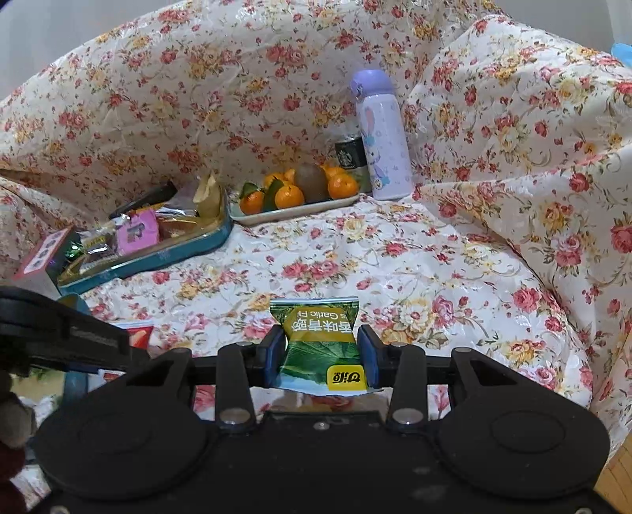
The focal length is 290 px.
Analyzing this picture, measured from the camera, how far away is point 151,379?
0.232 ft

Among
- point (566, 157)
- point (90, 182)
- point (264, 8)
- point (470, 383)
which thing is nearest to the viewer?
point (470, 383)

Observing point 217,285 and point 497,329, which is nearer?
point 497,329

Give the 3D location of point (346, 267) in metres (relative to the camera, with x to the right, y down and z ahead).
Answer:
(0.023, 0.009, 0.295)

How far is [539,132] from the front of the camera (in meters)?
0.196

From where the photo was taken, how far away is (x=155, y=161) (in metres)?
0.438

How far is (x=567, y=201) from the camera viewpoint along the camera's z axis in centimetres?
16.6

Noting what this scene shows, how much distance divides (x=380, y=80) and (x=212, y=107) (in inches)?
10.41

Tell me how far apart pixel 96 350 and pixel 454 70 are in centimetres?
45.1

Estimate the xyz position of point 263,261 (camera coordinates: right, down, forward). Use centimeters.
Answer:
(-6.7, 0.3, 32.5)

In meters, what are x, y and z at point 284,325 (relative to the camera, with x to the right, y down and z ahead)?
(-0.019, 0.032, 0.140)

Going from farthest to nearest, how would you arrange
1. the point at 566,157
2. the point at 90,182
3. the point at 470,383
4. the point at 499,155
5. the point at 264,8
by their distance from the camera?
the point at 90,182 → the point at 264,8 → the point at 499,155 → the point at 566,157 → the point at 470,383

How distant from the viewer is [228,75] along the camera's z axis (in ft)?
1.232

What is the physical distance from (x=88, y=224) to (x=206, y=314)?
0.428m

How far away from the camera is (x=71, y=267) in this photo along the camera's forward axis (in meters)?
0.326

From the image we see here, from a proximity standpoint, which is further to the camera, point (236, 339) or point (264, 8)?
point (264, 8)

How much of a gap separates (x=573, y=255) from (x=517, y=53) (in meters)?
0.223

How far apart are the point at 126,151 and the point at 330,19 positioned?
1.306 feet

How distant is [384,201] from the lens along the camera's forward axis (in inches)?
16.28

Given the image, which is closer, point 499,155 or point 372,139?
point 499,155

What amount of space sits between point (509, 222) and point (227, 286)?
0.291m

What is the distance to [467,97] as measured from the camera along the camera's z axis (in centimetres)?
29.2

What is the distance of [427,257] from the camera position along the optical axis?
0.282 meters
